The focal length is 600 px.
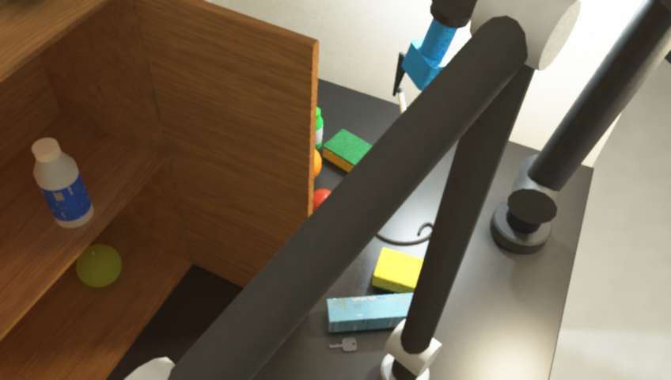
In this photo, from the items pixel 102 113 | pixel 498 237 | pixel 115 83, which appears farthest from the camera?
pixel 498 237

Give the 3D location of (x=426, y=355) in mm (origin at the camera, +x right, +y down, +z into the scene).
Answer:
(135, 244, 883)

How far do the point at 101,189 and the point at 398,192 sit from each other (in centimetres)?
57.4

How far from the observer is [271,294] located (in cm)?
40.8

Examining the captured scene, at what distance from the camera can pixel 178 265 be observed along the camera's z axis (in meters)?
1.124

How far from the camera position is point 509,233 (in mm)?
1181

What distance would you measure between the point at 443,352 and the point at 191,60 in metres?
0.653

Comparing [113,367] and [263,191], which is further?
[113,367]

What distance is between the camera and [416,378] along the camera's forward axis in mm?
967

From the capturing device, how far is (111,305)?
1.063 m

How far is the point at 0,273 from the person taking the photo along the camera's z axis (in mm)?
762

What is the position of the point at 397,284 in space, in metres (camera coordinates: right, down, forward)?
(0.114, 0.173, 1.091)

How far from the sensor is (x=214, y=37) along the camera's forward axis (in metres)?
0.692

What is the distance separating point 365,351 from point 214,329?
668 millimetres

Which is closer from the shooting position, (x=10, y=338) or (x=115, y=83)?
(x=115, y=83)

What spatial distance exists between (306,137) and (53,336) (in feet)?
2.015

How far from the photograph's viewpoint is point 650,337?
2.100 metres
